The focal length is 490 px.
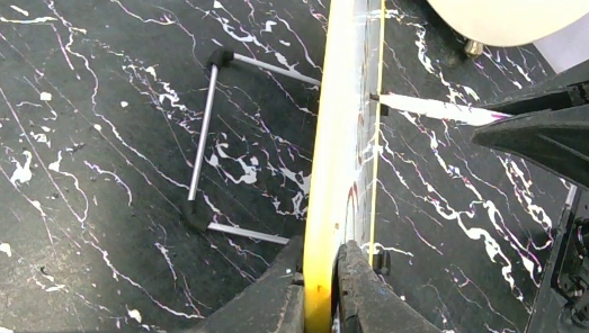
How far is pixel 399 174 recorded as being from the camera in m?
0.465

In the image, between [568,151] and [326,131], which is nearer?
[326,131]

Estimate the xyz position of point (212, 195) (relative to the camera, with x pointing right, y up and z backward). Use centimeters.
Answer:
(-5.9, -2.1, -36.0)

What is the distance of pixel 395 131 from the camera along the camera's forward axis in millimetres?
485

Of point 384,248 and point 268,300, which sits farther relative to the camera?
point 384,248

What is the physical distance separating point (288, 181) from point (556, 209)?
38.7cm

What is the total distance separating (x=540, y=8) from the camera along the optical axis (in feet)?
1.639

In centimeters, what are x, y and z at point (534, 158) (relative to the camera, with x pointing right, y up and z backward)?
(14.1, 0.5, -27.5)

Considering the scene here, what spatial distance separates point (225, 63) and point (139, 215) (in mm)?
150

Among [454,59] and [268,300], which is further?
[454,59]

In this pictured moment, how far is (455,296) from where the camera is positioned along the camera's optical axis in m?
0.445

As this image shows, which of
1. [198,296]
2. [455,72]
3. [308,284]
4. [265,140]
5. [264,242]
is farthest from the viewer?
[455,72]

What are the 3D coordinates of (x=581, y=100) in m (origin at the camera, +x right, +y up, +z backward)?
(0.157, 0.036, -0.256)

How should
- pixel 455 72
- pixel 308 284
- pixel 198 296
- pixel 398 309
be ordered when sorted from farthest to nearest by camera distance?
pixel 455 72 → pixel 198 296 → pixel 308 284 → pixel 398 309

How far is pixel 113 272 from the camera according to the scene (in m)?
0.307

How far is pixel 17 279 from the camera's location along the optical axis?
0.281 metres

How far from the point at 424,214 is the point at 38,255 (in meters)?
0.324

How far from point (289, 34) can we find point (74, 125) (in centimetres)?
21.4

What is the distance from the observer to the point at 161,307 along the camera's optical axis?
1.028 feet

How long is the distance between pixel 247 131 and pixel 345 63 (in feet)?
0.894

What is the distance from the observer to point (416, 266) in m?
0.434

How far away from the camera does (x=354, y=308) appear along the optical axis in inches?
3.47
